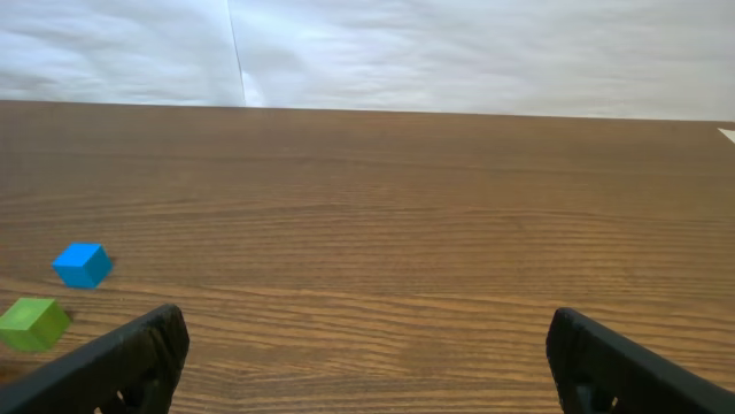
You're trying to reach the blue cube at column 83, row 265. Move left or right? left
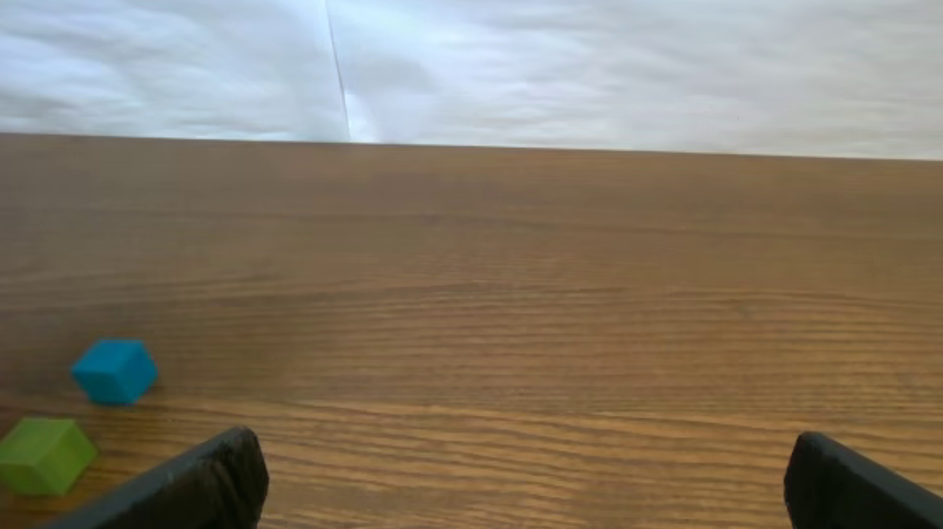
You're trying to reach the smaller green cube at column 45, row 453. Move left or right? left
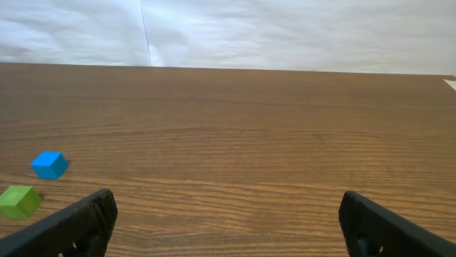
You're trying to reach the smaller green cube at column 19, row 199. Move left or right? left
